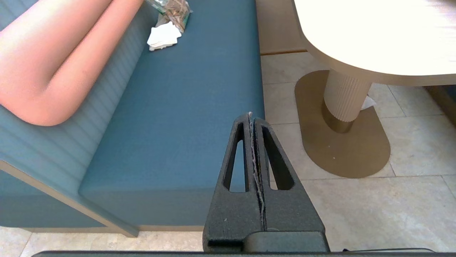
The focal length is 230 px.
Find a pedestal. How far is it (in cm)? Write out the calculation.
Position in the image: (346, 143)
Edge pixels: (301, 135), (376, 113)
Apparent size = sqrt((376 - 301)^2 + (135 - 113)^2) = 78 px
Physical size: about 43.2 cm
Distance = focal length * physical size / apparent size = 230 * 43.2 / 78 = 127.4 cm
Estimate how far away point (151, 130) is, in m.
0.738
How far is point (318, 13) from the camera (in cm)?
38.0
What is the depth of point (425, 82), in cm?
31.5
